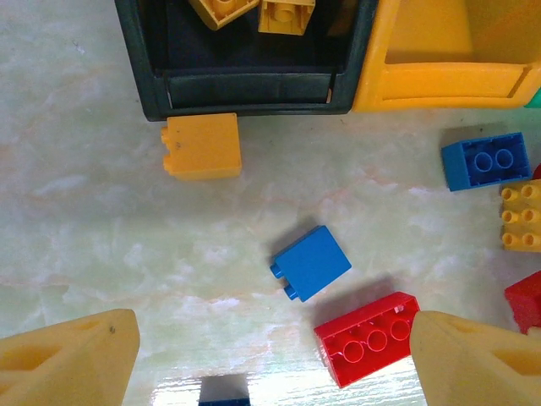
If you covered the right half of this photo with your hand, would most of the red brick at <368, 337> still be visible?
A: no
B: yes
A: no
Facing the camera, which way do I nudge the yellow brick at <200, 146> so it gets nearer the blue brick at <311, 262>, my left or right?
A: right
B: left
B: left
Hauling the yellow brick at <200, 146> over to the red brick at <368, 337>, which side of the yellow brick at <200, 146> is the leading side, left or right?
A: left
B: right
B: right
